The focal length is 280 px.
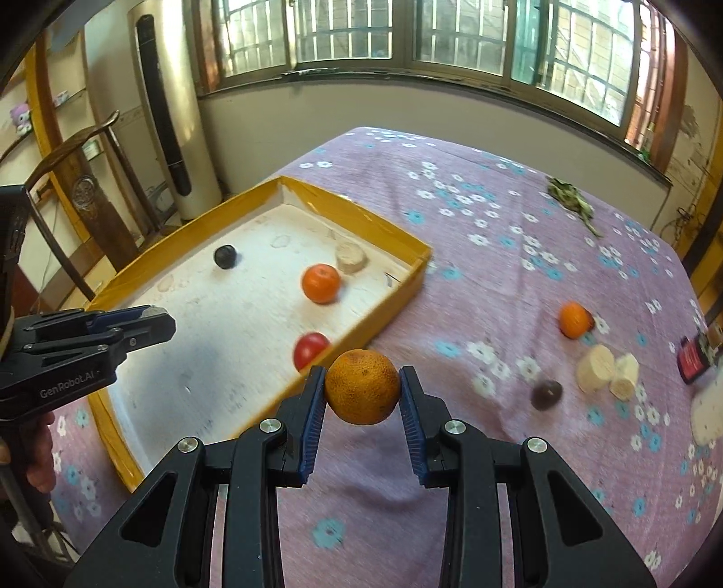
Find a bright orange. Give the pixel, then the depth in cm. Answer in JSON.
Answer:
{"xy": [321, 283], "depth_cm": 23.4}

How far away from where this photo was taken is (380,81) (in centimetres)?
95.5

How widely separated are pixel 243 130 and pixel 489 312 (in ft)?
5.986

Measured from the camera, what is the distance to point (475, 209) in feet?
1.181

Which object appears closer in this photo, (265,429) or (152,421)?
(265,429)

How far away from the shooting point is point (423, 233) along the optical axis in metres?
0.319

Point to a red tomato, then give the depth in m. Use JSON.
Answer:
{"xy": [309, 349], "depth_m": 0.194}

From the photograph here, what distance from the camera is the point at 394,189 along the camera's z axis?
383 millimetres

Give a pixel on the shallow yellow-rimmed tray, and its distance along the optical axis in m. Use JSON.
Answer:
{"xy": [379, 316], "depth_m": 0.215}

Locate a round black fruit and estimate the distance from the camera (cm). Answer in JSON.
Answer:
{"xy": [225, 257], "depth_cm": 26.9}

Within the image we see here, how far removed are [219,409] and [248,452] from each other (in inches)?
5.95

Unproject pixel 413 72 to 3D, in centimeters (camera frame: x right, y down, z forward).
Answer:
(24.6, -103.6, 91.7)

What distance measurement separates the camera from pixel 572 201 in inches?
14.66

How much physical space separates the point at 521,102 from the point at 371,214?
108.3cm

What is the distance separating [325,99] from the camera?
1.114m

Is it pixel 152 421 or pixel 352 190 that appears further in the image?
pixel 352 190

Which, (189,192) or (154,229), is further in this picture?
(189,192)

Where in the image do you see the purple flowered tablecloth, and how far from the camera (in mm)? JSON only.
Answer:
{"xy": [474, 271], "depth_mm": 278}

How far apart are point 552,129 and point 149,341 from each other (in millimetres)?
1344

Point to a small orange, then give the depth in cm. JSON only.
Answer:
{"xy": [575, 320], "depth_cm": 20.5}

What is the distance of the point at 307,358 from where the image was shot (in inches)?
7.56

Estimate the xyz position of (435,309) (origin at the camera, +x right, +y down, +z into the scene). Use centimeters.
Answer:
(7.0, 0.7, 24.8)

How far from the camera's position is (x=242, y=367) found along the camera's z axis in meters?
0.210
